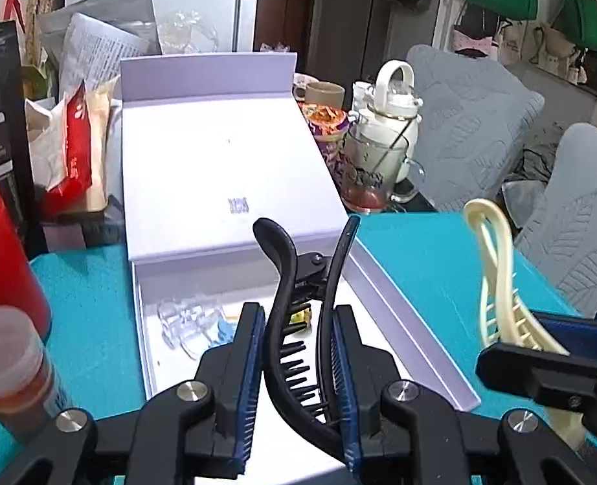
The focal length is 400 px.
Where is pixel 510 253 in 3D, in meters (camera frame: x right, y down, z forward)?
(0.082, 0.006, 0.139)

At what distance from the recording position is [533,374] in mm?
109

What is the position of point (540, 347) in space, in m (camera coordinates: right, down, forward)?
(0.092, 0.041, 0.127)

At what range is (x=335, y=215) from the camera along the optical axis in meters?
0.410

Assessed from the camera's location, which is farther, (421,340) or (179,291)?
(179,291)

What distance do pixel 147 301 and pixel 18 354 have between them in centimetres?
18.2

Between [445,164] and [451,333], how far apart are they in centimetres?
54.3

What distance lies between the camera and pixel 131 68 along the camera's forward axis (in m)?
0.404

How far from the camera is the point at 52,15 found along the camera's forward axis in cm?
44.7

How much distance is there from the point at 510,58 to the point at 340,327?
90.64 inches

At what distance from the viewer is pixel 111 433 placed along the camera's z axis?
71 mm

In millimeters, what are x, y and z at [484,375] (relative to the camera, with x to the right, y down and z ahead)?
(65, 48, 124)

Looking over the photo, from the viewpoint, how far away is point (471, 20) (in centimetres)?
161.8

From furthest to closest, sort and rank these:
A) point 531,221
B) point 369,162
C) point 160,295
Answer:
point 531,221
point 369,162
point 160,295

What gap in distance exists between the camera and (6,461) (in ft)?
0.685

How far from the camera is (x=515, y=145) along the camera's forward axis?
677 mm

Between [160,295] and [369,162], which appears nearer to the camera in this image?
[160,295]

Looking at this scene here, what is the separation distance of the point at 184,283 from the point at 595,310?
22.12 inches

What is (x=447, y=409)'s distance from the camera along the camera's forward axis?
7.4cm

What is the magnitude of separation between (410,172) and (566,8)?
7.192ft

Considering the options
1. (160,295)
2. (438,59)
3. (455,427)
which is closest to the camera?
(455,427)

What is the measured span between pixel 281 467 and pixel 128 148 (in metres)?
0.342

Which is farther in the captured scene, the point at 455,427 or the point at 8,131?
the point at 8,131
